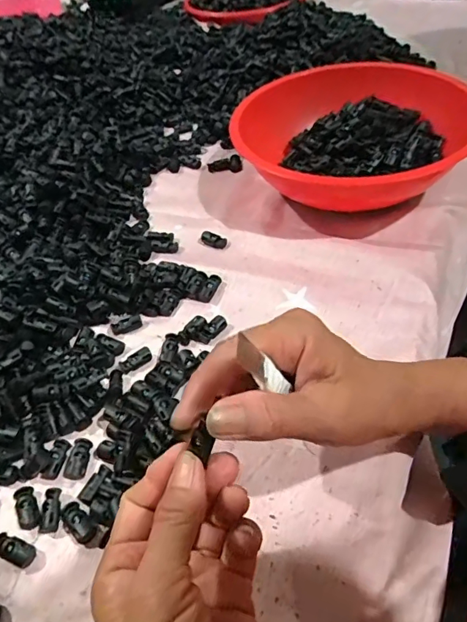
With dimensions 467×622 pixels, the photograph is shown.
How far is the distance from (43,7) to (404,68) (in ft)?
2.709

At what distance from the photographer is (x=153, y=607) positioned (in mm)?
181

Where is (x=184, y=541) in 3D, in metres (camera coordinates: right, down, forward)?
(-0.021, 0.097, 0.200)

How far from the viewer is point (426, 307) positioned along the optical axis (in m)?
0.404

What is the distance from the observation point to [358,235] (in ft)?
1.558

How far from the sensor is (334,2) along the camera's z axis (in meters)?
0.935

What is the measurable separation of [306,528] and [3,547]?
0.631ft

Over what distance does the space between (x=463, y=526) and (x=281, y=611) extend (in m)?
0.143

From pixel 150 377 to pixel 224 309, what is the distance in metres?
0.096

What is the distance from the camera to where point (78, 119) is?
57.1cm

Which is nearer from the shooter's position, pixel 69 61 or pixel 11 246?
pixel 11 246

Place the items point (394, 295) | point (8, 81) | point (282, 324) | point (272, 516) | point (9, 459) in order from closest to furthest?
point (282, 324) → point (272, 516) → point (9, 459) → point (394, 295) → point (8, 81)

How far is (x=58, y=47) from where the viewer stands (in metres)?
0.677

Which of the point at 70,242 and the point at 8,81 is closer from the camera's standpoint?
the point at 70,242

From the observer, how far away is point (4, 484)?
0.335m

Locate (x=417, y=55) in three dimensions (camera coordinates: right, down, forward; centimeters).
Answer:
(26.4, -36.7, 69.7)

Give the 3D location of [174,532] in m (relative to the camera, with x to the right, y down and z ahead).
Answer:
(-0.025, 0.094, 0.201)

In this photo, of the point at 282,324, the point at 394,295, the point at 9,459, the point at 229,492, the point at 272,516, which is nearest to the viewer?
the point at 229,492

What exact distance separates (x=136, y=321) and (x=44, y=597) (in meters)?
0.217

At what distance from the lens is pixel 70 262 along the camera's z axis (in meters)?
0.446

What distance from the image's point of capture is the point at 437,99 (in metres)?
0.540

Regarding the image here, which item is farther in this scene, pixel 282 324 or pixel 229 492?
pixel 282 324

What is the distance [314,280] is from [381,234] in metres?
0.084
